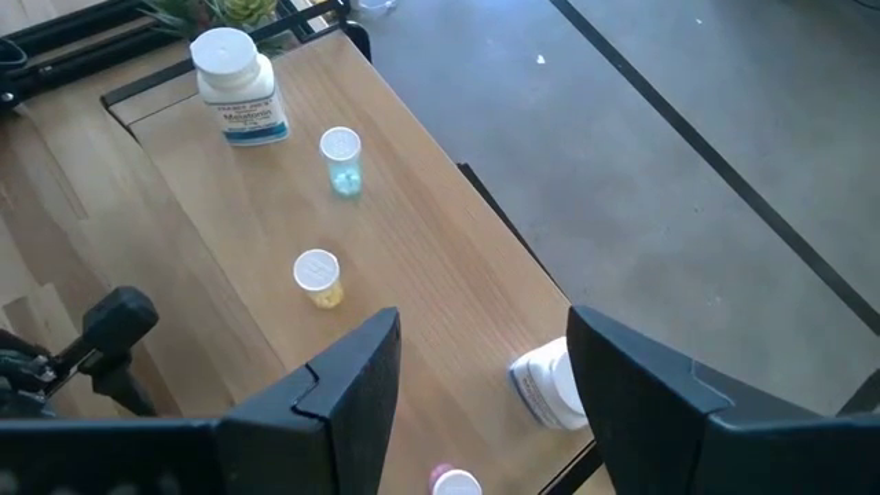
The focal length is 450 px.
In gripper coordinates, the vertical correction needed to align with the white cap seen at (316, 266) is 49 millimeters down.
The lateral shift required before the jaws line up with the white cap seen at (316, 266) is 90 millimeters to the left.
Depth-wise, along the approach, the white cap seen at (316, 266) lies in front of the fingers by 151 millimeters.
